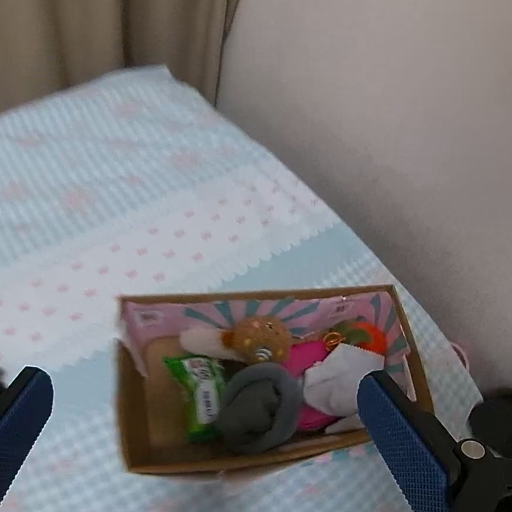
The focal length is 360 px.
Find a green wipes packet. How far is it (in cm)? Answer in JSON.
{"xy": [201, 376], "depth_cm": 37.8}
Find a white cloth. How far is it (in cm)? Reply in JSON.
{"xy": [332, 382], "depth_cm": 36.0}
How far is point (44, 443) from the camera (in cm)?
34.1
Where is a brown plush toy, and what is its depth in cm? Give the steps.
Pixel: (260, 339)
Edge pixels: (221, 339), (292, 339)
Size in pixels = 292 - 221 = 71 px
True size: about 7.9 cm
Depth = focal length * true size / size in pixels = 360 * 7.9 / 71 = 40.1 cm
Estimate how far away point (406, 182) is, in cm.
54.6
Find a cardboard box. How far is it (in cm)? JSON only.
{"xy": [152, 424], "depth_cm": 36.8}
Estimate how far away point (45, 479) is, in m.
0.317
